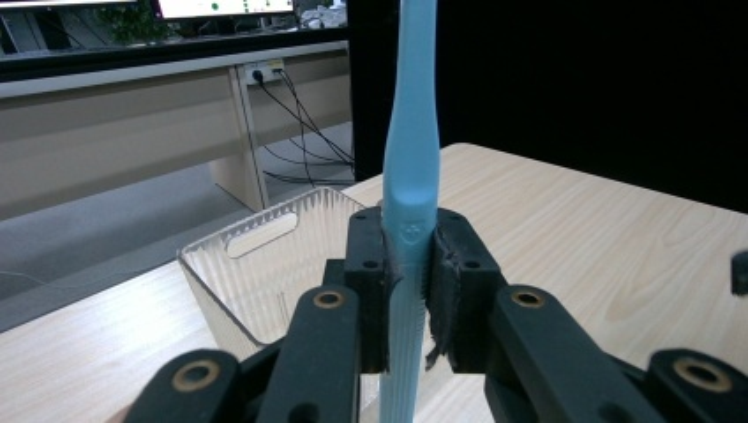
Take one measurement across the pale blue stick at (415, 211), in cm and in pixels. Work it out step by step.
Physical size ≈ 1.2 cm
Edges: (383, 210), (435, 212)
Size in the image = √((435 - 383)² + (212 - 210)²) = 52 px
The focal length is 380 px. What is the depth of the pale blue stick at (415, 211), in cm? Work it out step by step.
Distance from the camera = focal length · physical size / size in the image = 380 · 1.2 / 52 = 8.8 cm
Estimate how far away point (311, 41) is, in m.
1.164
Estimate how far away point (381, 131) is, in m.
1.533
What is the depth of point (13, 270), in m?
1.507
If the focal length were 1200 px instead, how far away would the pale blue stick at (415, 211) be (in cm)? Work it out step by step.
Distance from the camera = focal length · physical size / size in the image = 1200 · 1.2 / 52 = 27.7 cm
